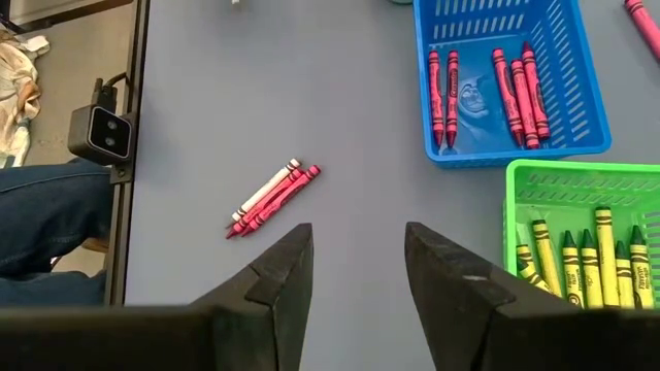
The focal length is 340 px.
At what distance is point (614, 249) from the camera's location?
23.0 cm

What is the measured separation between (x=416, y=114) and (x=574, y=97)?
116 mm

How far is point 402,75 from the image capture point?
31.4 cm

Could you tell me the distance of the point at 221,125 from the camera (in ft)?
1.12

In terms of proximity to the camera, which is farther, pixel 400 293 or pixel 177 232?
pixel 177 232

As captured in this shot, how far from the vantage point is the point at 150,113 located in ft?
1.21

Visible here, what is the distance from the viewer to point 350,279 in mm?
271

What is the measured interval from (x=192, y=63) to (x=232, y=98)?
7.5cm

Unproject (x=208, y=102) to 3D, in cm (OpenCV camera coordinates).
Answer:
(-12.7, -8.7, 35.5)

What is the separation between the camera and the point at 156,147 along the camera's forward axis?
353mm

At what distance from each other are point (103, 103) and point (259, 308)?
366mm

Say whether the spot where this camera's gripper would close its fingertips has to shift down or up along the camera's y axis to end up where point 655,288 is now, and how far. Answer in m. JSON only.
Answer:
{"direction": "down", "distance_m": 0.050}

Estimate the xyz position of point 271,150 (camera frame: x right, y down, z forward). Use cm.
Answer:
(-5.4, -3.2, 32.1)

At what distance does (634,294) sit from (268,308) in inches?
10.76

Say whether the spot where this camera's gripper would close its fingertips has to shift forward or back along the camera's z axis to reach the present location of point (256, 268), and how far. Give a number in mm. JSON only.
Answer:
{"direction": "back", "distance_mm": 36}

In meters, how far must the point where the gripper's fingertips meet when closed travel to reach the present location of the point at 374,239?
0.17

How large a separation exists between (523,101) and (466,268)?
0.25 m

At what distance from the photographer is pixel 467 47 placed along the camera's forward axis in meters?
0.30

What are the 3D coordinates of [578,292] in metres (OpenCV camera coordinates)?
(0.171, 0.074, 0.227)

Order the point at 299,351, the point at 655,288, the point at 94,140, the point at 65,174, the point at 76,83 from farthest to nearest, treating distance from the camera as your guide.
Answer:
the point at 76,83 → the point at 65,174 → the point at 94,140 → the point at 655,288 → the point at 299,351

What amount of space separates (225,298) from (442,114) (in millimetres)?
274

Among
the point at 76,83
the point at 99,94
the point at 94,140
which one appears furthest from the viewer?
the point at 76,83

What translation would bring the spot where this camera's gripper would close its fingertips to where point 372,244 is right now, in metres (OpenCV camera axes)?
(0.026, 0.031, 0.166)

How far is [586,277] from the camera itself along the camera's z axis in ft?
0.75

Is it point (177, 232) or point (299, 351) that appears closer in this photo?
point (299, 351)

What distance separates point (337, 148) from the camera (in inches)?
12.07

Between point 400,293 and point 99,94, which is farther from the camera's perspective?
point 99,94
